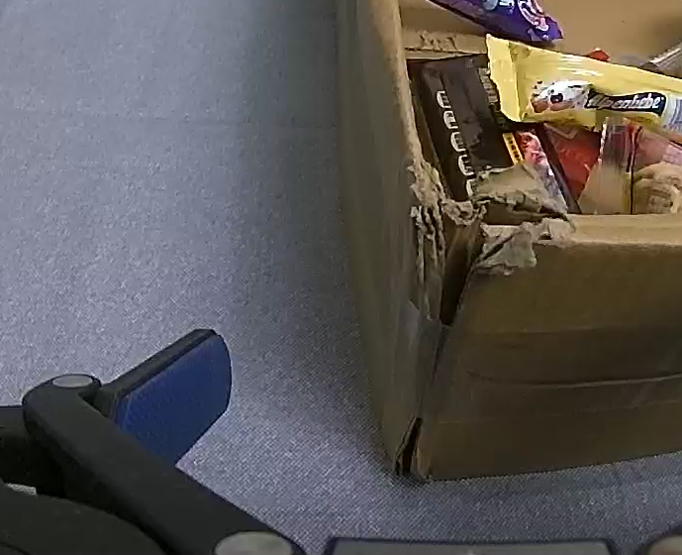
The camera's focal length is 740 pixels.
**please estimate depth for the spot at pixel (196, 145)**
approx. 34.1 cm

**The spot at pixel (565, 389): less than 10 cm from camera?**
no

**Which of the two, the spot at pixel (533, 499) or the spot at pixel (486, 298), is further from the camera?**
the spot at pixel (533, 499)

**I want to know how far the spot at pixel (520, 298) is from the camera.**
approx. 15.8 cm

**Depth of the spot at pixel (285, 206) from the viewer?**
approx. 32.3 cm

